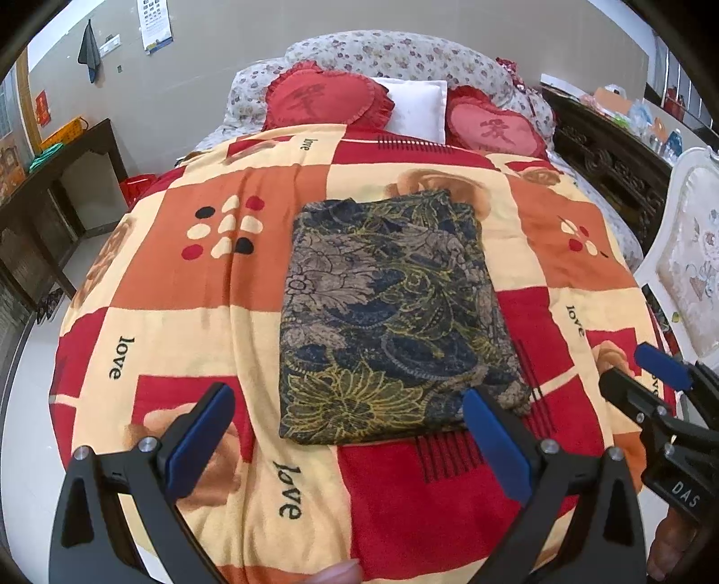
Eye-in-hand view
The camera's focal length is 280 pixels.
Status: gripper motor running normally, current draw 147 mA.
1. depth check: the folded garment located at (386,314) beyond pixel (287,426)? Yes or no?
yes
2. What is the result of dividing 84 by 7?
Dividing 84 by 7 gives 12.
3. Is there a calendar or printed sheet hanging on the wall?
Yes, there is.
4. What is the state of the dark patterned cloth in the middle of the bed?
The dark patterned cloth is folded and lying flat.
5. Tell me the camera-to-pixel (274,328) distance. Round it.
Looks like 28 centimeters.
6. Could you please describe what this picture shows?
The picture shows a bedroom in which a dark floral cloth rests on a bed with a colorful blanket and several pillows, with black and blue gripper jaws in the foreground.
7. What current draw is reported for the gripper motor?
147 mA
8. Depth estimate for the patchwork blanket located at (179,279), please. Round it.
Looks like 30 centimeters.
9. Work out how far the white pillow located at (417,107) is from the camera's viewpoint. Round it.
I'd estimate 69 centimeters.
